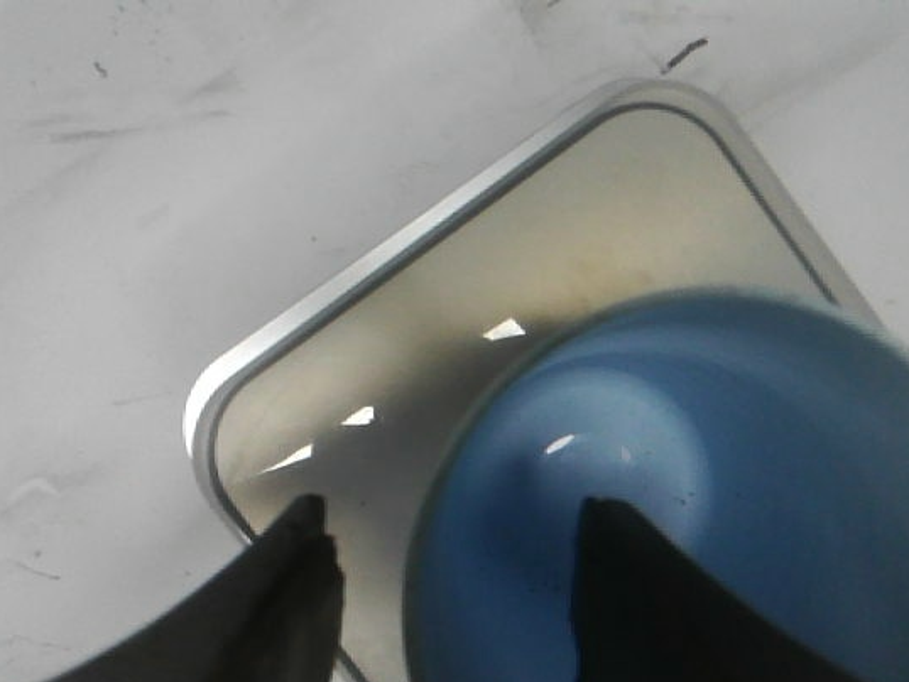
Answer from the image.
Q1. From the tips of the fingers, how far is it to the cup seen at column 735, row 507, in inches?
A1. 2.5

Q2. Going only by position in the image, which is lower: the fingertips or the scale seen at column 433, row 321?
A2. the fingertips

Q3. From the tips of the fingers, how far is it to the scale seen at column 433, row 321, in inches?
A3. 2.8

